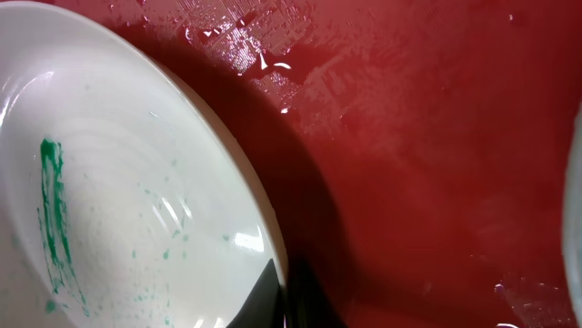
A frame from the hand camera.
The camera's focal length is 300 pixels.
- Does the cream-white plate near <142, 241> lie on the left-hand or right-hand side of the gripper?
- left
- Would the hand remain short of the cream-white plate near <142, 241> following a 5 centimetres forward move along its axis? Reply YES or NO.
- NO
